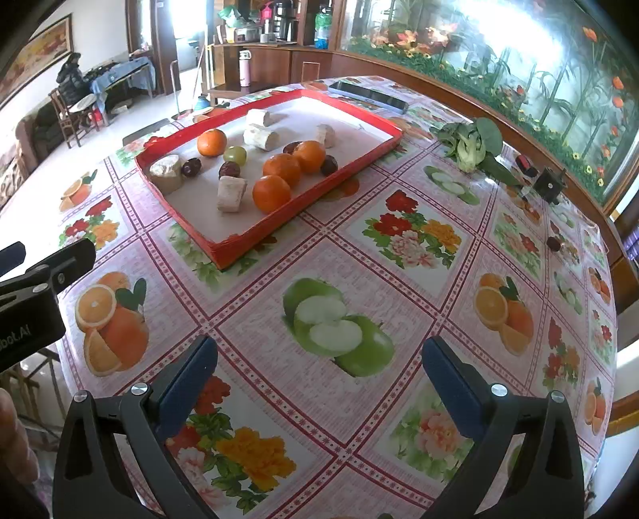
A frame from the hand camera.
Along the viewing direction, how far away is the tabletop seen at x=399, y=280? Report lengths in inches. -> 7.4 in.
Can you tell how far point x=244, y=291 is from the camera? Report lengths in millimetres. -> 170 mm.
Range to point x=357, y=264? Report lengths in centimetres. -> 19.3 cm.
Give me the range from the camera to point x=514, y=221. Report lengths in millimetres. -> 260 mm.
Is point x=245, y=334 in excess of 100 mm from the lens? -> Yes.
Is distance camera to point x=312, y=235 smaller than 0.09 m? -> No.
